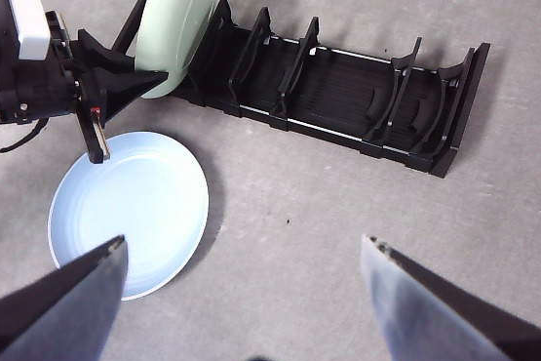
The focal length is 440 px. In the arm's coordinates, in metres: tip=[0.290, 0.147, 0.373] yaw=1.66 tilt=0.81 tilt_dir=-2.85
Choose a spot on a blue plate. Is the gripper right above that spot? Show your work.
Blue plate: pixel (146, 195)
Where the gripper would land: (322, 333)
Offset right in the image ~ -0.204 m
Offset up in the image ~ 0.155 m
Image right, in the arm's axes = (cos(yaw), sin(yaw)) = (cos(1.66), sin(1.66)) = (-0.089, 0.996)
Image up, in the arm's axes = (-sin(yaw), cos(yaw)) = (-0.996, -0.089)
Move = offset right * image right + offset up * image up = -0.204 * (-0.089, 0.996) + 0.155 * (-0.996, -0.089) = (-0.136, -0.217) m
New position = tip + move = (0.290, 0.147) + (-0.136, -0.217) = (0.154, -0.070) m
Distance to move = sqrt((-0.136)**2 + (-0.217)**2) = 0.256 m
Lined up (within 0.02 m)? 0.256 >= 0.02, so no
